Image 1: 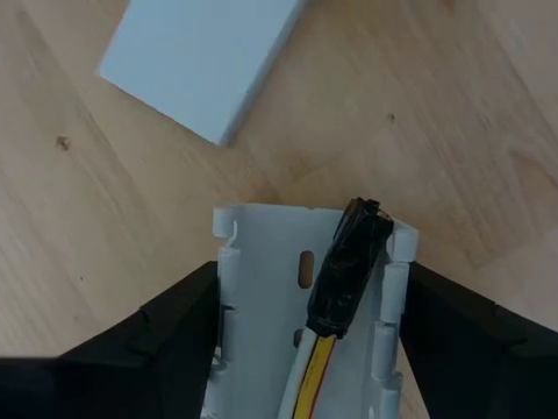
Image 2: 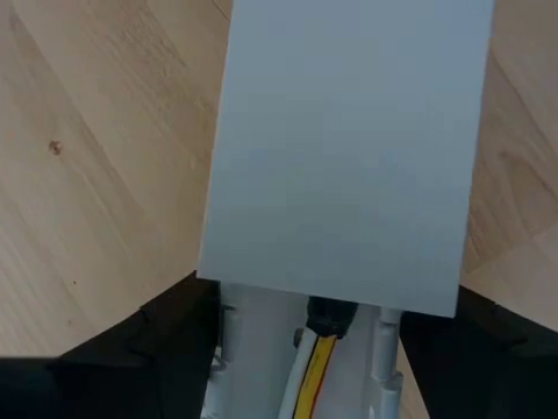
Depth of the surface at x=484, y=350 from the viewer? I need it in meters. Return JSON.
{"answer_m": 0.066}
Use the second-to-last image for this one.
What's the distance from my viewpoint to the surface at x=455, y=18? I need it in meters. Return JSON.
{"answer_m": 0.120}
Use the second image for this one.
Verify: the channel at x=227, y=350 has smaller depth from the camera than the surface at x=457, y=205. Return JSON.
{"answer": false}
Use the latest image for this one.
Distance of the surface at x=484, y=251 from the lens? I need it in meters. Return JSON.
{"answer_m": 0.125}
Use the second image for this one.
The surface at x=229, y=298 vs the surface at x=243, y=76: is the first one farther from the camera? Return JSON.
{"answer": true}
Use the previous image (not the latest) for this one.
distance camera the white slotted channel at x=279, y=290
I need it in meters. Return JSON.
{"answer_m": 0.100}
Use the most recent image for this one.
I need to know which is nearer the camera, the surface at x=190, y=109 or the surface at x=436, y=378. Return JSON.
{"answer": "surface at x=436, y=378"}
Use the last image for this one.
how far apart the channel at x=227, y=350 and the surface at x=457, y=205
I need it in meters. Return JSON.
{"answer_m": 0.063}
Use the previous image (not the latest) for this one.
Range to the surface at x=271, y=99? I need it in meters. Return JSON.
{"answer_m": 0.128}
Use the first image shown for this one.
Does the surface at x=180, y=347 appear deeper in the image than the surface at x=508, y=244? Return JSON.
{"answer": false}
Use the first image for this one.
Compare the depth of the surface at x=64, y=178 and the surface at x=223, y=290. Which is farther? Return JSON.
{"answer": "surface at x=64, y=178"}
